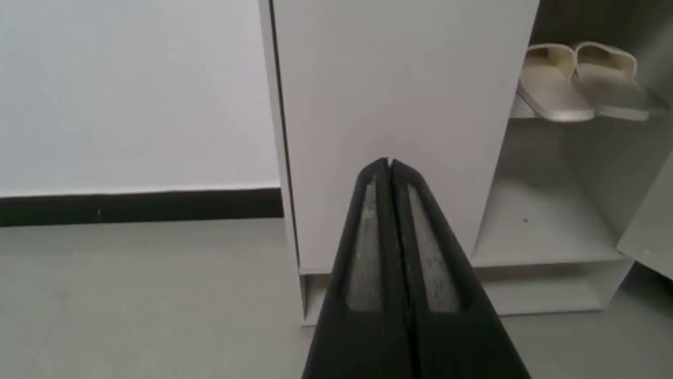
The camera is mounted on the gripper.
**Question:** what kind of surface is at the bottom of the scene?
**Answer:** a smooth light grey floor

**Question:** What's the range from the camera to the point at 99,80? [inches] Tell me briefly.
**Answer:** Maybe 32.3 inches.

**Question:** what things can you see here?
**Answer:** a white cabinet, a pair of slippers, a black gripper

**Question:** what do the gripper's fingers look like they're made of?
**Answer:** they look like black plastic with grey textured pads on them.

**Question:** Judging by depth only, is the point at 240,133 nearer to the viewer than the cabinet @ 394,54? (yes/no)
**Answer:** no

